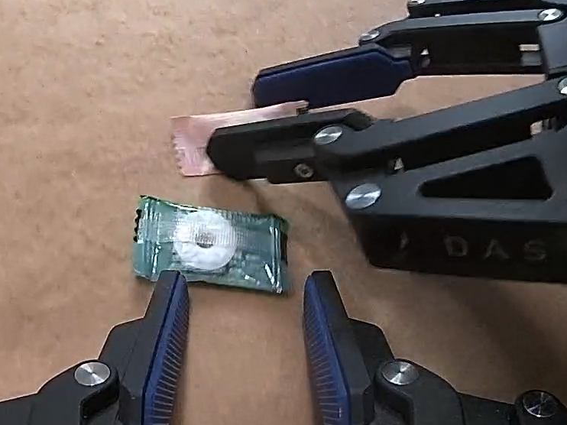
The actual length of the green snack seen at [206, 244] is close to 4.5 centimetres.
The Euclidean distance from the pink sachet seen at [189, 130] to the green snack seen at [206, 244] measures 4.5 centimetres.
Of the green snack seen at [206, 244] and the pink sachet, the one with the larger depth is the pink sachet.
